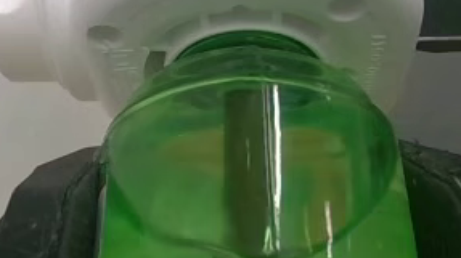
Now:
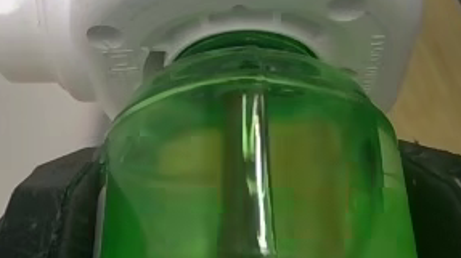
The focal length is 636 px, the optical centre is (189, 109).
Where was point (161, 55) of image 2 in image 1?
moved
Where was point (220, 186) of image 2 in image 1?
moved
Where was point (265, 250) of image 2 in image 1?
moved
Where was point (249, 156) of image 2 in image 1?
moved
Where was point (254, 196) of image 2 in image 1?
moved
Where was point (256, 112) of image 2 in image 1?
moved
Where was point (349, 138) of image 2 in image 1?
on the gripper
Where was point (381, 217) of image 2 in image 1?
on the gripper
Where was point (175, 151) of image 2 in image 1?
moved
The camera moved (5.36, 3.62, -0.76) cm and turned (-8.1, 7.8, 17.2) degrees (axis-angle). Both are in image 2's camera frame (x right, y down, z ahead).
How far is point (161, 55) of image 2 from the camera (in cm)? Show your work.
In image 1: it moved, so can't triangulate
Depth by eye ≈ 9.5 cm
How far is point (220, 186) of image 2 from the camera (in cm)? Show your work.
In image 1: it moved, so can't triangulate
Depth by eye ≈ 7.0 cm
